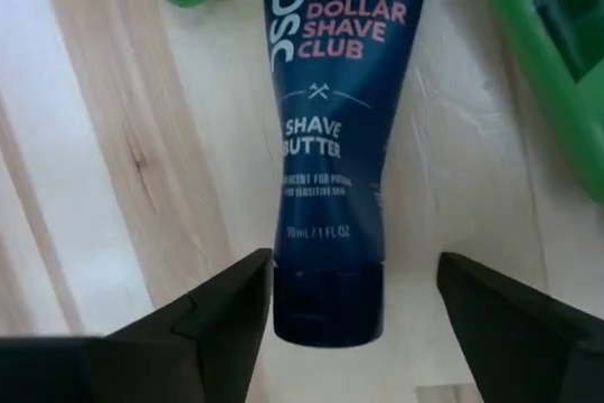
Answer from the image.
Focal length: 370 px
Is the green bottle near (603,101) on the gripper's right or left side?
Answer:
Compared with the jaws, the green bottle near (603,101) is off to the right.
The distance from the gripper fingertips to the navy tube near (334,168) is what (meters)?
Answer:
Straight-line range from the fingertips to the navy tube near (334,168): 0.040m.
